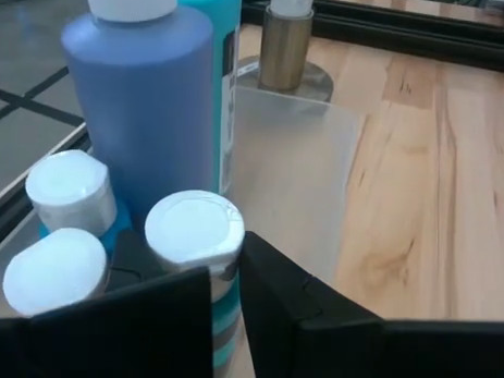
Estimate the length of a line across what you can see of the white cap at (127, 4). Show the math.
Physical size ~ 2.5 cm
Endpoints: (88, 4), (176, 4)
Size in pixels = 176 - 88 = 88 px
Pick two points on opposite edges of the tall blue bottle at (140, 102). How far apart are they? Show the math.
Physical size ~ 4.3 cm
Endpoints: (80, 103), (211, 101)
Size in pixels = sqrt((211 - 80)**2 + (103 - 101)**2) = 131 px
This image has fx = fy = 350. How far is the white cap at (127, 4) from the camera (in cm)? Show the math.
Distance from the camera = focal length * physical size / size in pixels = 350 * 2.5 / 88 = 9.9 cm
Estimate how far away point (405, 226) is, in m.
0.226
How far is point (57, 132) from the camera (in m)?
1.627
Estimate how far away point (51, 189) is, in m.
0.111
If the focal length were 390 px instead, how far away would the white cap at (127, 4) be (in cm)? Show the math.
Distance from the camera = focal length * physical size / size in pixels = 390 * 2.5 / 88 = 11.1 cm
